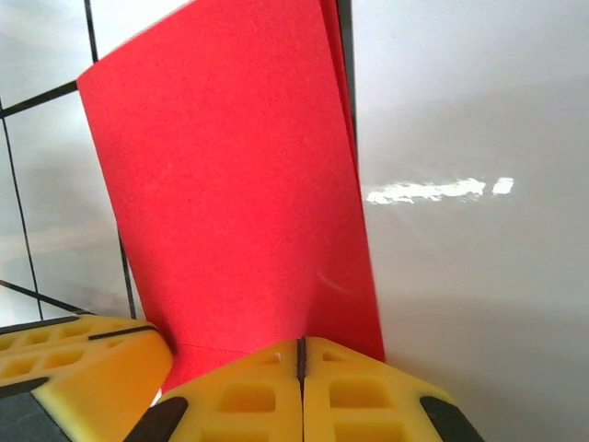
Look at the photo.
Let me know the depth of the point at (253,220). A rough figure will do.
10 cm
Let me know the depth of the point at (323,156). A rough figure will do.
8 cm
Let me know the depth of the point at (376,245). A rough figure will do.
8 cm
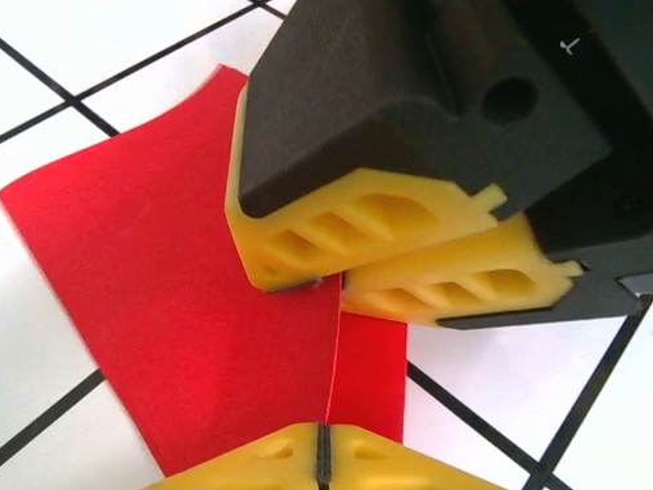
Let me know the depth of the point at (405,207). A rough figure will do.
7 cm
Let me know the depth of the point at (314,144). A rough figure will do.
6 cm
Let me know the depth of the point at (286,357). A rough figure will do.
13 cm
